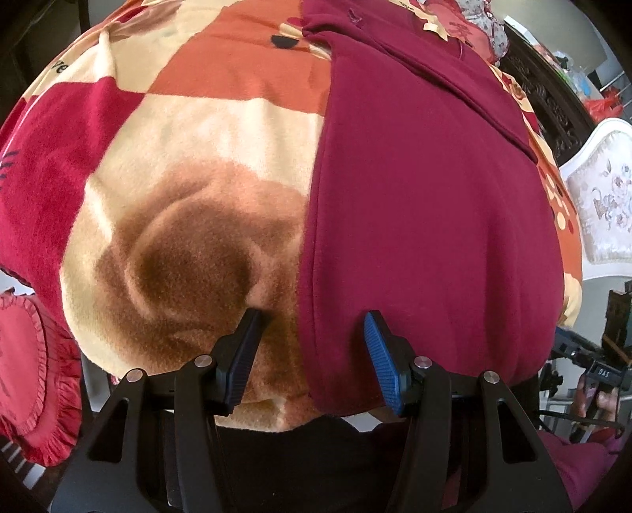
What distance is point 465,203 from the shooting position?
0.160 m

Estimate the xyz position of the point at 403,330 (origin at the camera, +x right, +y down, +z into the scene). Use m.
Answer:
(0.051, 0.041, 0.127)

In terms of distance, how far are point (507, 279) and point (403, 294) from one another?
0.106 m

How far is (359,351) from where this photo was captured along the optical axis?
117 mm

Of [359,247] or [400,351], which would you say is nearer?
[400,351]

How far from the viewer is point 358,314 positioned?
0.392ft

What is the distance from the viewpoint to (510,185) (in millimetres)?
201

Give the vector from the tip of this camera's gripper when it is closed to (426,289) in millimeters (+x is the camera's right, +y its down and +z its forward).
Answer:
(69, -16, 5)

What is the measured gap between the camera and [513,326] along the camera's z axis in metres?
0.140

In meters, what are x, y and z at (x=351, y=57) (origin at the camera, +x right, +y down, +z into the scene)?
(0.035, -0.181, 0.162)

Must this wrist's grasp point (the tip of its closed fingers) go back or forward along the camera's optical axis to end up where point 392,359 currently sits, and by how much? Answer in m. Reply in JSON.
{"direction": "back", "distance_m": 0.051}

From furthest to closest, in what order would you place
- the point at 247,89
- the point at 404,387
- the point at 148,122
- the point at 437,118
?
the point at 437,118 → the point at 247,89 → the point at 148,122 → the point at 404,387

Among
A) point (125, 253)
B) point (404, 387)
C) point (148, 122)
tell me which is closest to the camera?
point (404, 387)

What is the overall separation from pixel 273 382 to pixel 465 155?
23.2 centimetres

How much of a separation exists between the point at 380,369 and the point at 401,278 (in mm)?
60

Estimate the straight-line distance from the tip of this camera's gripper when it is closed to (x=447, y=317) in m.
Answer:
0.088

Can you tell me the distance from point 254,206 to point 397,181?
0.297ft

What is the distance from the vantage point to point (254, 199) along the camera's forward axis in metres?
0.124

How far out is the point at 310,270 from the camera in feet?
0.387

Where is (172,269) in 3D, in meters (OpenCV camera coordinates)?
(-0.067, 0.005, 0.103)

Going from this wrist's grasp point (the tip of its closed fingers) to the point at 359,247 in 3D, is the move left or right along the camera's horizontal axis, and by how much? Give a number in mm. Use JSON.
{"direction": "right", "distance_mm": 25}

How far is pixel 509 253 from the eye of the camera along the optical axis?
0.505 feet

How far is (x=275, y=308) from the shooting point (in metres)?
0.116

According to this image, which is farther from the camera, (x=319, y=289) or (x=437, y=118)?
(x=437, y=118)

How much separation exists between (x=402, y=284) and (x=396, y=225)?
35 mm

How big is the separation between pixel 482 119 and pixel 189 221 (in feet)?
1.150
